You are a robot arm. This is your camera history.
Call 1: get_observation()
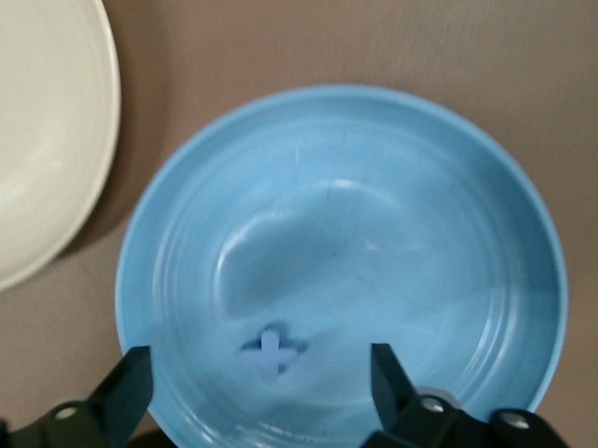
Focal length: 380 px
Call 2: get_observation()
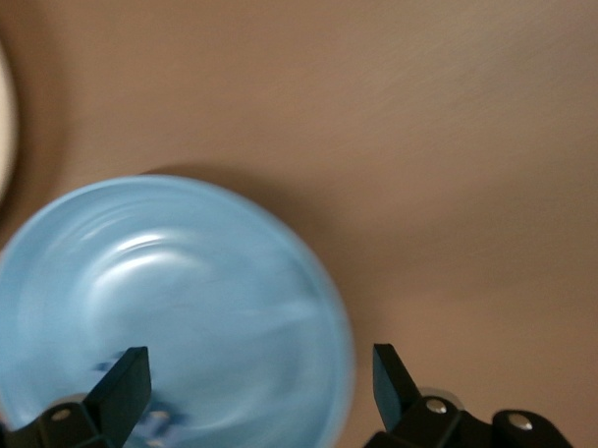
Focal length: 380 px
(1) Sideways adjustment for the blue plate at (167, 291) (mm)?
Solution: left by 56
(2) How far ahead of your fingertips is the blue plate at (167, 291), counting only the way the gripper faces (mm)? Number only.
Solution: 53
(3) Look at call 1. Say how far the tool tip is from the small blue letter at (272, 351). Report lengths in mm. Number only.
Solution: 25
